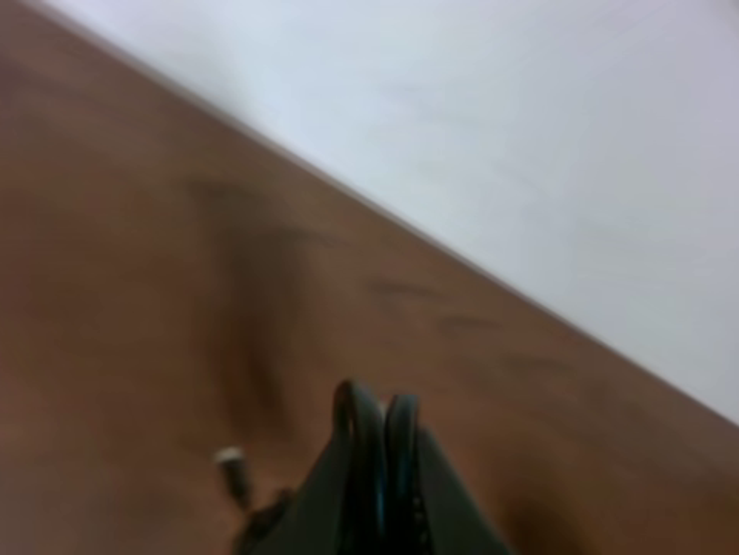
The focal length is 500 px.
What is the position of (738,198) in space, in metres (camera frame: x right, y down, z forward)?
(0.347, -0.075, 0.457)

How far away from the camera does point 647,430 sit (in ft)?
2.21

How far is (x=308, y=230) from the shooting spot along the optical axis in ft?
1.71

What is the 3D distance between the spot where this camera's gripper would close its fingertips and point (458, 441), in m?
0.44

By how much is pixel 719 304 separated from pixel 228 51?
0.61 metres

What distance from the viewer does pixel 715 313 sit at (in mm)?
593

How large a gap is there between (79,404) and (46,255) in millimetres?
118

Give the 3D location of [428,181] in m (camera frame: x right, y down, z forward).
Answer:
(0.063, -0.102, 0.530)

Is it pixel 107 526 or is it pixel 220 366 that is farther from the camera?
pixel 220 366

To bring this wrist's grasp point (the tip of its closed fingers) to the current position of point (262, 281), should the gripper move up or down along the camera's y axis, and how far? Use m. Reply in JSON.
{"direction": "up", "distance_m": 0.030}

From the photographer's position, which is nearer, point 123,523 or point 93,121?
point 123,523

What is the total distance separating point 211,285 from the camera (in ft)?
1.45

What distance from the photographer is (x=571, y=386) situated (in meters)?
0.63

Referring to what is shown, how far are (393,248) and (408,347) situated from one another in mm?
117

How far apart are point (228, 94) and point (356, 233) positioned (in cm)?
19.1

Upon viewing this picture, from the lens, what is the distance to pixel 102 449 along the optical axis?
35.2 centimetres

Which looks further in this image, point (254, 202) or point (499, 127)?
point (254, 202)

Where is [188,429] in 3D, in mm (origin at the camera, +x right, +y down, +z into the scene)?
(-139, 116, 386)

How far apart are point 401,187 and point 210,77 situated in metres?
0.22

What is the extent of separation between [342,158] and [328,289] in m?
0.14

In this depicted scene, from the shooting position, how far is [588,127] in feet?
1.43

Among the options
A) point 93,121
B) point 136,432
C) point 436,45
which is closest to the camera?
point 136,432

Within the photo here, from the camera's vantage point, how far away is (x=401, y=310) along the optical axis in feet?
1.77

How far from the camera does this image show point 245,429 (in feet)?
1.34

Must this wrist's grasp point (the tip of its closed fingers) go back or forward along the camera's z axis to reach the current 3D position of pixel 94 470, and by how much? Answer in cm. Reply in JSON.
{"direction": "forward", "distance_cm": 25.0}

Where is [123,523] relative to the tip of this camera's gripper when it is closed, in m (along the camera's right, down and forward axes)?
(-0.169, 0.133, 0.246)

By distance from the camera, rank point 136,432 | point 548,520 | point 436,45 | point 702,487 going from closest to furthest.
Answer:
1. point 136,432
2. point 436,45
3. point 548,520
4. point 702,487
